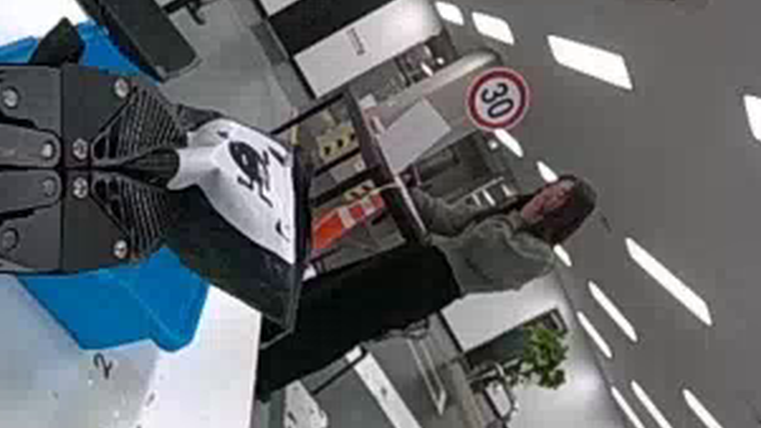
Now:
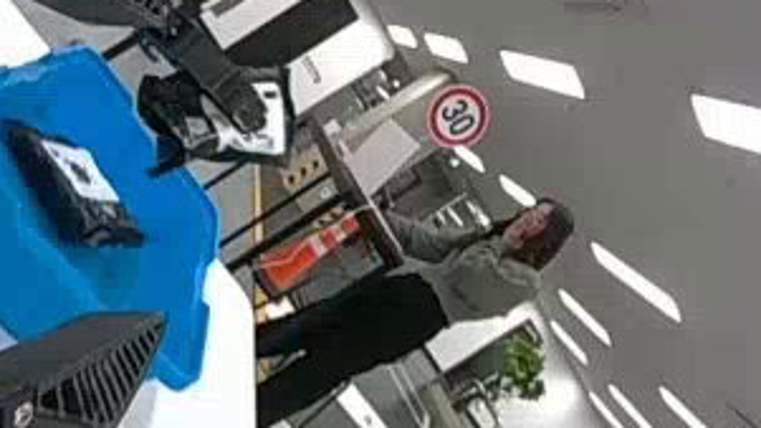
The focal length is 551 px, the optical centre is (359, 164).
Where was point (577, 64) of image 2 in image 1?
[627, 54]
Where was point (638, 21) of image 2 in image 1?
[695, 13]
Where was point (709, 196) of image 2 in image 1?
[753, 200]
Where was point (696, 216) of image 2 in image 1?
[738, 220]
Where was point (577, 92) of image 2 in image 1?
[624, 82]
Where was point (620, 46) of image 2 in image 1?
[674, 38]
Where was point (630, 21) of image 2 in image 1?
[687, 12]
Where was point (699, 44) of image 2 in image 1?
[758, 41]
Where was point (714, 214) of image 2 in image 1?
[757, 219]
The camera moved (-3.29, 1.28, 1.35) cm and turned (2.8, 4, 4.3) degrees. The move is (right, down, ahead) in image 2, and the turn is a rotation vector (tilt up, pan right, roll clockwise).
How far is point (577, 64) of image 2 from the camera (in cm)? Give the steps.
Same point in image 1: (627, 54)
Lens distortion: small
Without the rotation = (627, 54) rotated by (-2.8, -4, -4.3) degrees = (571, 67)
Disparity in x = 571 - 577 = -6 px, too small to triangulate
Depth ≈ 383.0 cm
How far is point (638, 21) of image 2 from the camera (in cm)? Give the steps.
Same point in image 1: (695, 13)
Lens distortion: small
Without the rotation = (695, 13) rotated by (-2.8, -4, -4.3) degrees = (630, 25)
Disparity in x = 630 - 638 = -8 px, too small to triangulate
Depth ≈ 297.9 cm
